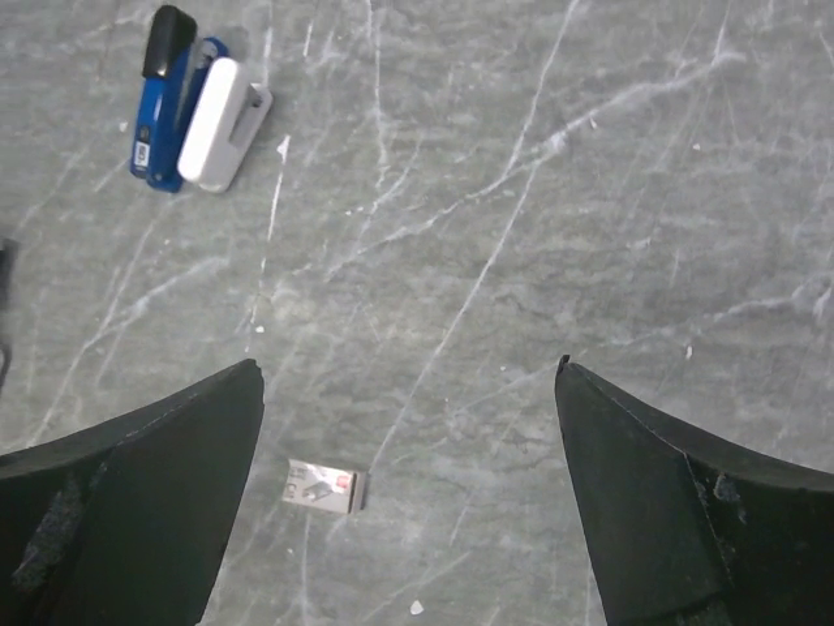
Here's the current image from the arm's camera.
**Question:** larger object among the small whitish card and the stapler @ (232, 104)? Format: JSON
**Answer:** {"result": "stapler"}

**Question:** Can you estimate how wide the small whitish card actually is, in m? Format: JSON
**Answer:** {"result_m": 0.030}

